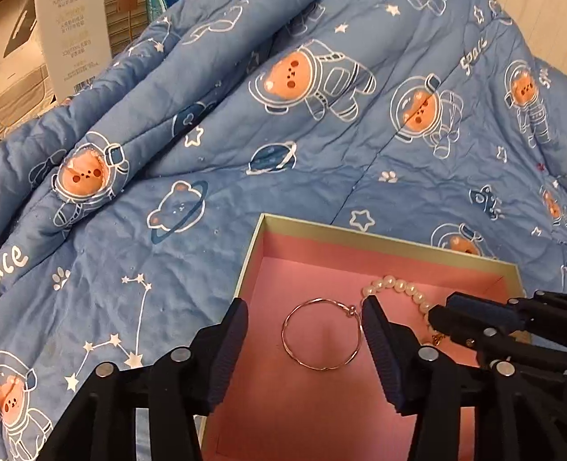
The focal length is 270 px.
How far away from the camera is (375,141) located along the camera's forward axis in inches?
10.23

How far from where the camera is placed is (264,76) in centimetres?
21.7

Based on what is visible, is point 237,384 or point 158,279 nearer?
point 237,384

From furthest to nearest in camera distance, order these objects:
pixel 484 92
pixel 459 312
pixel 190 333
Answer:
pixel 484 92 → pixel 190 333 → pixel 459 312

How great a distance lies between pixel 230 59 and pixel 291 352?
23.9cm

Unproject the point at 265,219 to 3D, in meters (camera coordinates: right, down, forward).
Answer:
(-0.011, -0.007, 0.169)

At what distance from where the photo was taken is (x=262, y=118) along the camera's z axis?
0.749 feet

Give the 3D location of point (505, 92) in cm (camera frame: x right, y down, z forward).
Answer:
(29.0, -18.6, 23.8)

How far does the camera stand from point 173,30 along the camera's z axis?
9.44 inches

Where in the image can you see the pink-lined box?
(261, 252)

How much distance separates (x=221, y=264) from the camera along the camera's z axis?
0.636ft

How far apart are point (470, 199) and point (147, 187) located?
341 millimetres

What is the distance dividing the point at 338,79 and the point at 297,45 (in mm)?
55

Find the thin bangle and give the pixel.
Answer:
[322, 334]

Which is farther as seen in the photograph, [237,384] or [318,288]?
[318,288]

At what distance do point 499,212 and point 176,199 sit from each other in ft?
1.155

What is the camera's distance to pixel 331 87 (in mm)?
216

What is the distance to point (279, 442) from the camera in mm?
126

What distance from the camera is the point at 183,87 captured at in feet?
0.648
